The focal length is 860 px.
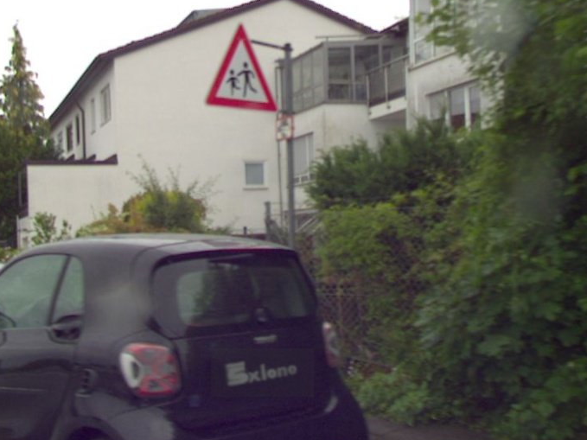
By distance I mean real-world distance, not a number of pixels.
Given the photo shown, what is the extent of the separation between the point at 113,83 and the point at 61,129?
1199cm

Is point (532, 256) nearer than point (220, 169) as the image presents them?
Yes

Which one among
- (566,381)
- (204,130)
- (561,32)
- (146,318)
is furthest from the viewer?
(204,130)

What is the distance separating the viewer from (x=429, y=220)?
7.39 m

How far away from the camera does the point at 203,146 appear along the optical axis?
29866 millimetres

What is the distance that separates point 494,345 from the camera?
19.4 feet

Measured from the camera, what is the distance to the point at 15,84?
34049 mm

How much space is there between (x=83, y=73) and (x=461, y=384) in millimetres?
25351

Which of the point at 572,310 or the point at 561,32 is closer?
the point at 572,310

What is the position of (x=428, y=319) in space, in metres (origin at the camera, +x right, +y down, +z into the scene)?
(1.10, 0.80, 7.31)

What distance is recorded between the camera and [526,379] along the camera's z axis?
609cm

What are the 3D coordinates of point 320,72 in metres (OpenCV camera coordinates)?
(0.78, -4.53, 27.68)

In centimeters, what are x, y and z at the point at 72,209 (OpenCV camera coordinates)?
(-734, -33, 2792)

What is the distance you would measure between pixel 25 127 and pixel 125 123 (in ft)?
24.3

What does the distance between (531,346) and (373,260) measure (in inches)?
75.5

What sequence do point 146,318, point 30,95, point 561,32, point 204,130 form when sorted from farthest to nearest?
point 30,95
point 204,130
point 561,32
point 146,318

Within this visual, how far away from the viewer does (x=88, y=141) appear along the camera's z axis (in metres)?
32.8

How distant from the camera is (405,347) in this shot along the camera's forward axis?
7321mm

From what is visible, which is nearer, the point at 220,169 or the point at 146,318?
the point at 146,318

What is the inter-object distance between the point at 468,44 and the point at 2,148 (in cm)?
2806

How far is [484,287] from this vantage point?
6.03 m

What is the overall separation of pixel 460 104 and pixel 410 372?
1456 centimetres

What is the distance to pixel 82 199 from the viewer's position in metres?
28.1
